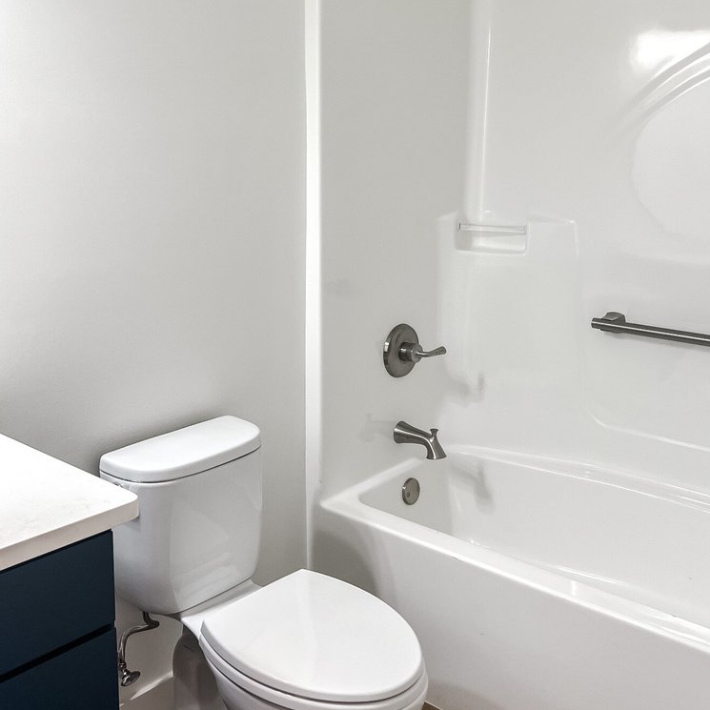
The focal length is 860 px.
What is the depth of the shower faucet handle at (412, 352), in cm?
247.5
